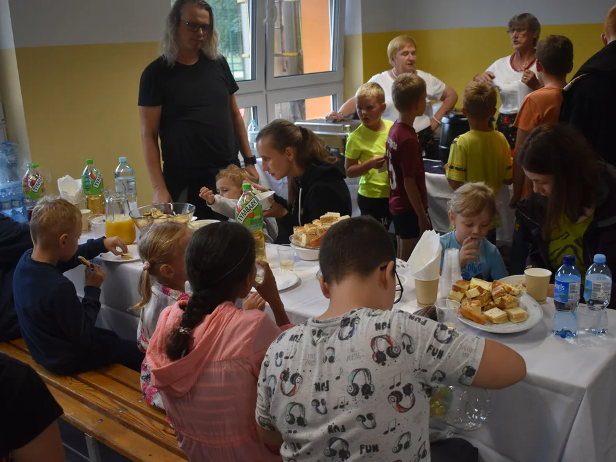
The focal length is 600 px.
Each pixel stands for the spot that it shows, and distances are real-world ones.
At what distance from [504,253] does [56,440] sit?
10.4ft

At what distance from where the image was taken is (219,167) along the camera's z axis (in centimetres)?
326

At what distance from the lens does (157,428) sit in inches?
72.3

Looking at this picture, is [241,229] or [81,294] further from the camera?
[81,294]

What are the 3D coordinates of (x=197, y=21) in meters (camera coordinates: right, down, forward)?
(-0.54, -1.04, 2.94)

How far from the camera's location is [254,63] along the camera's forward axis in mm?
4965

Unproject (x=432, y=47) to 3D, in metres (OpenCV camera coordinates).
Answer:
(1.18, -1.75, 5.66)

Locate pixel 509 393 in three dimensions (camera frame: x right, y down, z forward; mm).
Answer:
(492, 397, 1451)

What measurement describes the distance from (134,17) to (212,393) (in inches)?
127

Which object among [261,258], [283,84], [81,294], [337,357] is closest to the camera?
[337,357]

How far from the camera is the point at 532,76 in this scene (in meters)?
3.80

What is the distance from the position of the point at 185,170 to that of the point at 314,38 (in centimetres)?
278

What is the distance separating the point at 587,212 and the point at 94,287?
179 centimetres

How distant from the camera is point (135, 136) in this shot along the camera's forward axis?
160 inches

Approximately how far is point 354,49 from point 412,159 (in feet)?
9.68

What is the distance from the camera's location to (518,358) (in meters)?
1.22

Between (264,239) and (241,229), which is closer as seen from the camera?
(241,229)

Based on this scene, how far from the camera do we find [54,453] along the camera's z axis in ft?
3.99

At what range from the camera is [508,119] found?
400cm

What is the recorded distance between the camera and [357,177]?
3728mm

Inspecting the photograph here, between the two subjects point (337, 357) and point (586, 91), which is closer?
point (337, 357)

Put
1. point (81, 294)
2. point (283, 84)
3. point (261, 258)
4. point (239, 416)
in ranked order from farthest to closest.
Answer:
point (283, 84), point (81, 294), point (261, 258), point (239, 416)

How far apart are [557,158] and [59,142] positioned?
2.97 m
